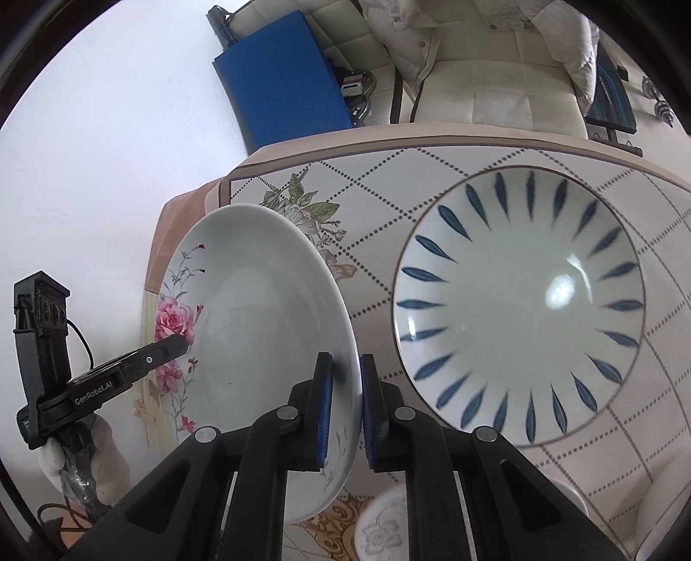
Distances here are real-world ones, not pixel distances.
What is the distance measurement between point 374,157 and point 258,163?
0.175 metres

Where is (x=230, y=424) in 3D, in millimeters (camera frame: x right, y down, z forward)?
(-83, 97, 168)

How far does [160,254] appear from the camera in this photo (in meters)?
0.485

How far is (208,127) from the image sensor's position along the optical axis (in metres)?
0.573

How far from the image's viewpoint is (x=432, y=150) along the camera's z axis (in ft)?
0.631

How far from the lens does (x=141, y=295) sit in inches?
20.99

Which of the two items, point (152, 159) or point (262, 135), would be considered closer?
point (152, 159)

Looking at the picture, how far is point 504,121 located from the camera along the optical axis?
0.397 m

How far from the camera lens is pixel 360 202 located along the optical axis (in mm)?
227

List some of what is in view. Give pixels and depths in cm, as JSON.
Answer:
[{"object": "blue panel", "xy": [285, 86], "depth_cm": 53.8}, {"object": "blue-petal plate", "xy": [518, 302], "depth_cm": 15.3}]

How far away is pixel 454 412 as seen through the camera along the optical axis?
0.490 ft

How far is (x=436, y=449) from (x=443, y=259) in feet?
0.464

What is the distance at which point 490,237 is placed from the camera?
0.540ft

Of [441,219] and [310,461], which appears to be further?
[441,219]

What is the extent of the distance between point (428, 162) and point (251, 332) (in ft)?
0.621

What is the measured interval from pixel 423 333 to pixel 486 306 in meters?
0.049

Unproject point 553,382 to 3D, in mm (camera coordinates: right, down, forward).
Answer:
(144, 61, 133)
